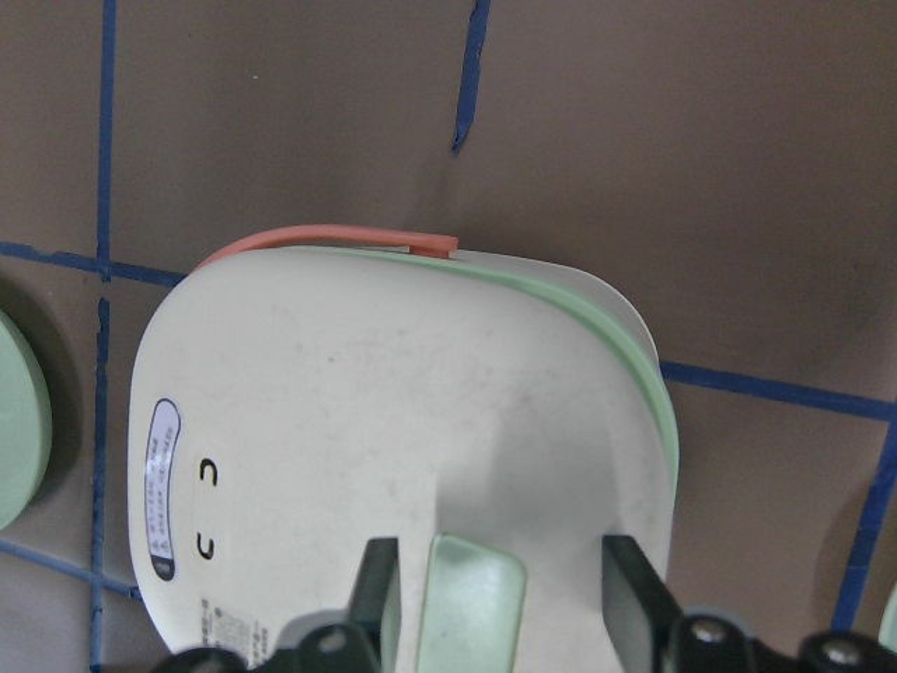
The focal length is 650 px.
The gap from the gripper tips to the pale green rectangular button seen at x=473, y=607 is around 3.5 centimeters.
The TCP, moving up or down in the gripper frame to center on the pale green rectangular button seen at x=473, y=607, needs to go 2.2 centimeters down.
